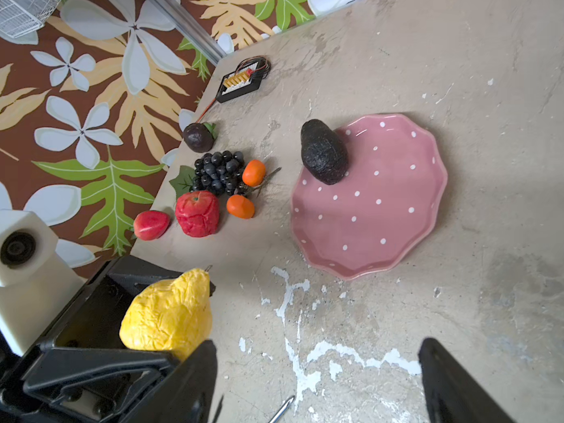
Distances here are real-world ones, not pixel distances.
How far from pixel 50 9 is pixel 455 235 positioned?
670 mm

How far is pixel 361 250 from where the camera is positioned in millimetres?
299

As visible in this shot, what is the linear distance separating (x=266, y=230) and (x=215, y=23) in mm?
615

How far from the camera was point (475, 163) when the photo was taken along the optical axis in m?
0.256

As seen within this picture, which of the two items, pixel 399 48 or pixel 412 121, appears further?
pixel 399 48

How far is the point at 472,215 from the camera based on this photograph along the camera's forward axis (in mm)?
243

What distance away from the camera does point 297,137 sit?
0.455 m

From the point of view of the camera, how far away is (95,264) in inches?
27.69

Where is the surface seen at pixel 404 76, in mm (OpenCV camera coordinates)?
(170, -174, 352)

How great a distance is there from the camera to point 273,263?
39.3cm

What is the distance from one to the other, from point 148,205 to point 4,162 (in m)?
0.264

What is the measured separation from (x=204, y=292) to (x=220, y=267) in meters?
0.277

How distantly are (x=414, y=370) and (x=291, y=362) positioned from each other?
0.456ft

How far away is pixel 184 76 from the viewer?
80.0 centimetres

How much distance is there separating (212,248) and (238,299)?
11.7cm

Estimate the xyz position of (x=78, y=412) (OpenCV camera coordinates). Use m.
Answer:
(-0.121, 0.113, 0.187)

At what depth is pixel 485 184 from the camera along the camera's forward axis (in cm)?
24.4

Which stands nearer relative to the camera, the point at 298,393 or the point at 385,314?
the point at 385,314

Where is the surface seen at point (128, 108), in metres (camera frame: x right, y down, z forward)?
(-0.370, -0.237, 0.712)

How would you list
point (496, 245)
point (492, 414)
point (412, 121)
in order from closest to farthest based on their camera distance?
1. point (492, 414)
2. point (496, 245)
3. point (412, 121)

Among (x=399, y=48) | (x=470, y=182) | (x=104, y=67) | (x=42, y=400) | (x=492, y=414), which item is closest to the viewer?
(x=492, y=414)

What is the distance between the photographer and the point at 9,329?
188 mm

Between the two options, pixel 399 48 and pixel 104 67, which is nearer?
pixel 399 48
